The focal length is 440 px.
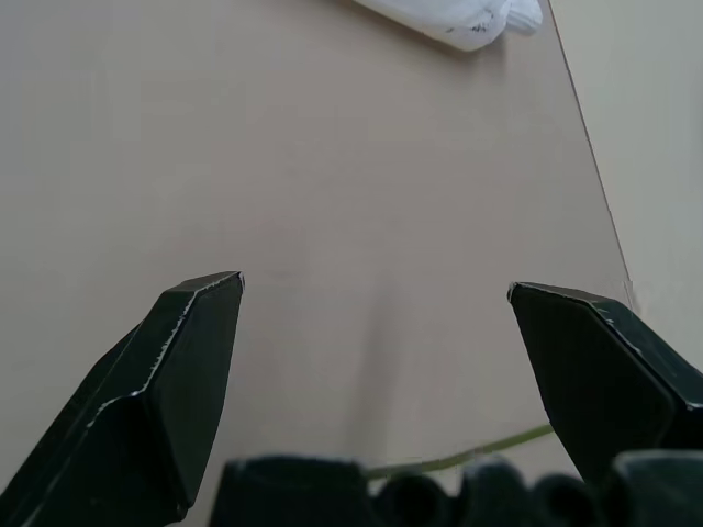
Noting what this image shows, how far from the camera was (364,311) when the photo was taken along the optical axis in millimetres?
186

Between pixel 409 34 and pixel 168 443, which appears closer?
pixel 168 443

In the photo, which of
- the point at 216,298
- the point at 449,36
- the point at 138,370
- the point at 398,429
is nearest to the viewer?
the point at 138,370

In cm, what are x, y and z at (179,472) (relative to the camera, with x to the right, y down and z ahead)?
(-2.4, 3.0, 6.2)

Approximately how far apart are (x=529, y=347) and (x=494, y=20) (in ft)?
0.792

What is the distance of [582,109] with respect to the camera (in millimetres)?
338

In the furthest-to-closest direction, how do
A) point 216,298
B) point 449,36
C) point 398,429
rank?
point 449,36
point 398,429
point 216,298

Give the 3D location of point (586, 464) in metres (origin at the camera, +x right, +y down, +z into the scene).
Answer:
(0.040, 0.034, 0.072)

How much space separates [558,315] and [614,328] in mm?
14

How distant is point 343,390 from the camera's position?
0.171m

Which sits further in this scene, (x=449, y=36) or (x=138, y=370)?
(x=449, y=36)

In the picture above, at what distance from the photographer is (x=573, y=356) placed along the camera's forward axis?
0.076 metres

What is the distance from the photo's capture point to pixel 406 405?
0.185 meters

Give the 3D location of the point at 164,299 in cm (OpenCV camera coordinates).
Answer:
(-3.1, 0.6, 7.2)

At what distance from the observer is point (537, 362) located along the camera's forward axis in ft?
0.294

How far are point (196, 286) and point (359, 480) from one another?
4.7cm

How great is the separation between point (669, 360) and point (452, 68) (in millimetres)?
236

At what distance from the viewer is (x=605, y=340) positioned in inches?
2.64

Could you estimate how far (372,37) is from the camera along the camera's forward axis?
0.224 meters

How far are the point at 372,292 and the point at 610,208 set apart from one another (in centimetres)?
23.7

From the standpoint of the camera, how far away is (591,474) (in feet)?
0.230

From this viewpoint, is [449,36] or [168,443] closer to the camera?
[168,443]

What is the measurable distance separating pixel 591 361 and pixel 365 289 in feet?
0.403
